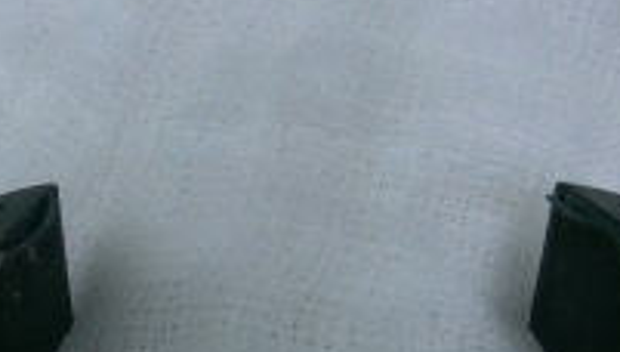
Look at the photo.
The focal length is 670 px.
Depth of the point at [32, 50] minus depth of the point at [424, 338], in millimeters? -> 22 mm
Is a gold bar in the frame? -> No
Locate the cloth and estimate the distance from the camera (millimeters). Write "missing" for anything that's not in the picture. -> [269, 155], 120 mm
What depth would a depth sensor at the camera report for the point at [319, 84], in millimeters? -> 127 mm
